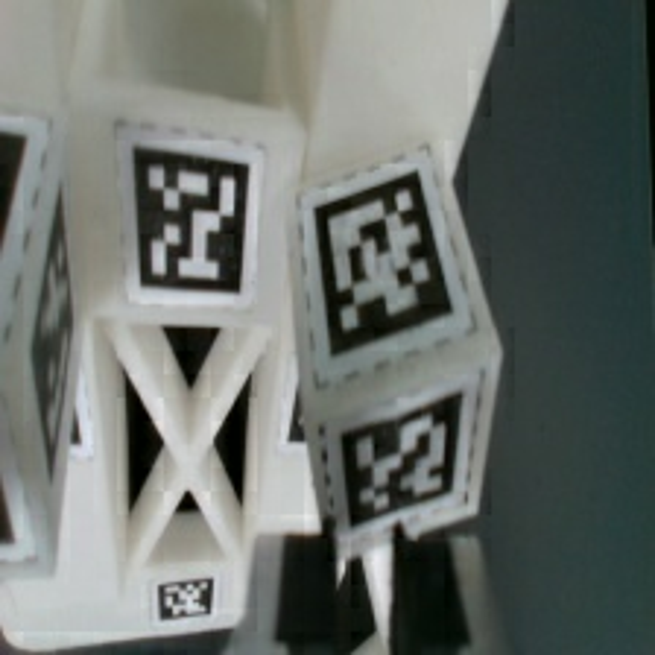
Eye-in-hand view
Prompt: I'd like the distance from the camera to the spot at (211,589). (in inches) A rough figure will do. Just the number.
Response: 7

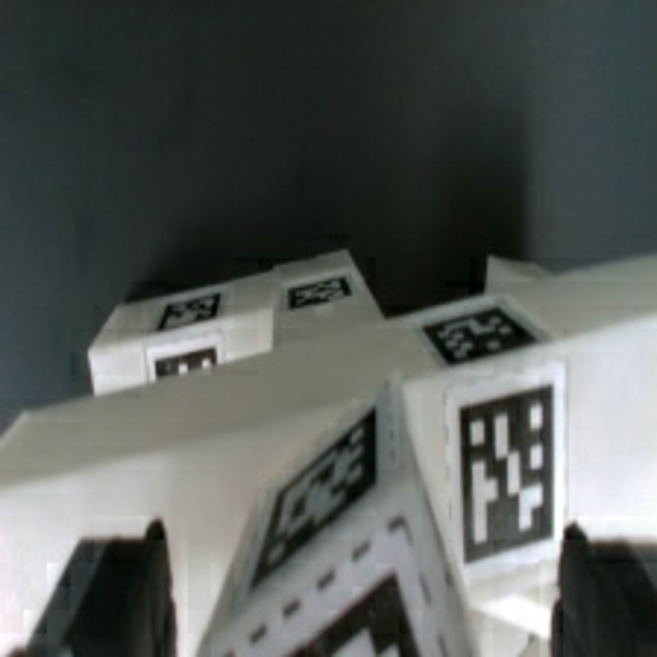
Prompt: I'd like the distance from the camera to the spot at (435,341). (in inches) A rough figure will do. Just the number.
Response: 4

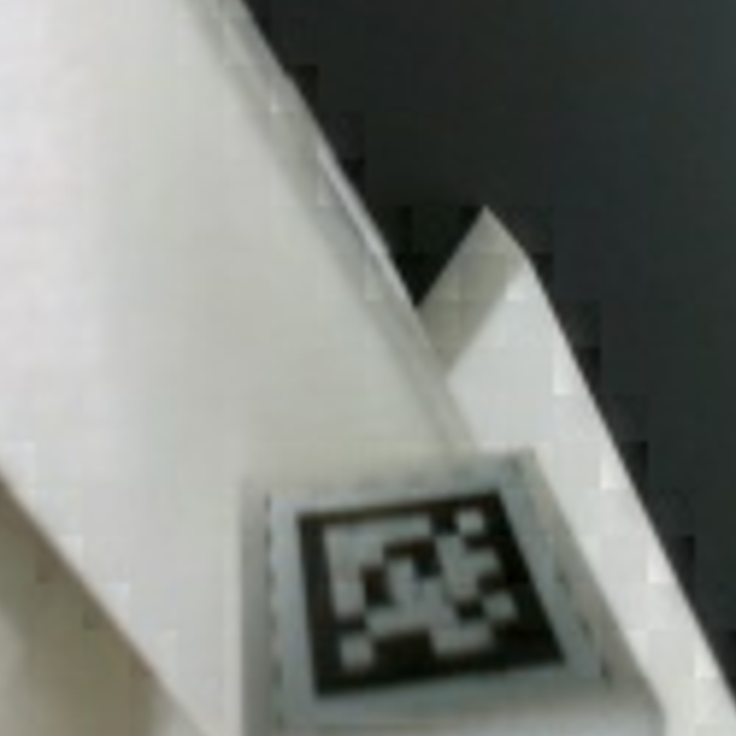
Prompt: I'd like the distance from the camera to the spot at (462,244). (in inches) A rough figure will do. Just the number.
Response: 8

